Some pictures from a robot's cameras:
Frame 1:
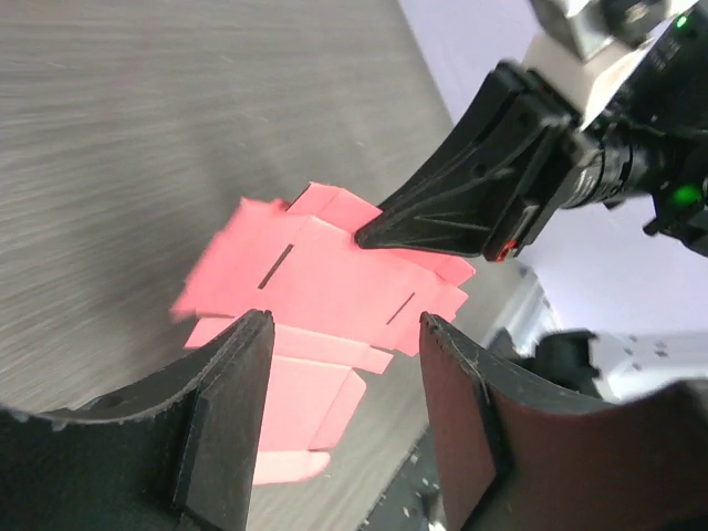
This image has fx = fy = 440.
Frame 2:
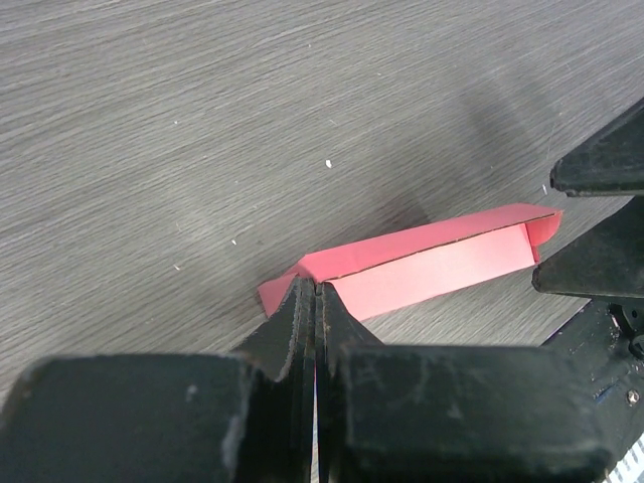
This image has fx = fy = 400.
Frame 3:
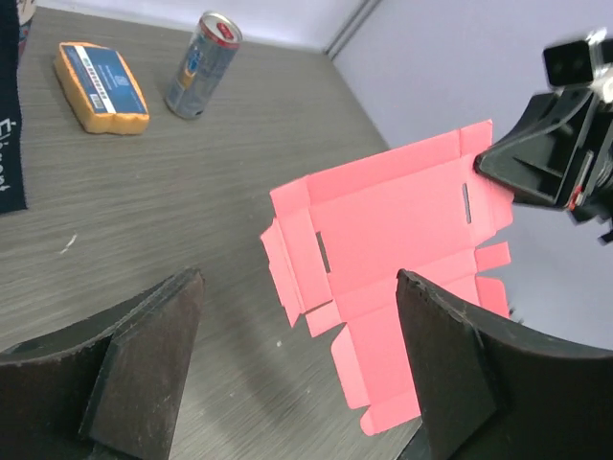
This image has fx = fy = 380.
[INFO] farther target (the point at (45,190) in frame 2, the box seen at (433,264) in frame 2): The point at (45,190) in frame 2
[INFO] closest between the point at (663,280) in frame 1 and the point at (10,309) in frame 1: The point at (10,309) in frame 1
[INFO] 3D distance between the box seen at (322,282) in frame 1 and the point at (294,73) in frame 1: 31.3 cm
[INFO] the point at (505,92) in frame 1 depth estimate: 22.2 cm
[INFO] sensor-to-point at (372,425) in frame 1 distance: 42.6 cm
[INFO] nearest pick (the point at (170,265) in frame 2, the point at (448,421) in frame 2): The point at (448,421) in frame 2
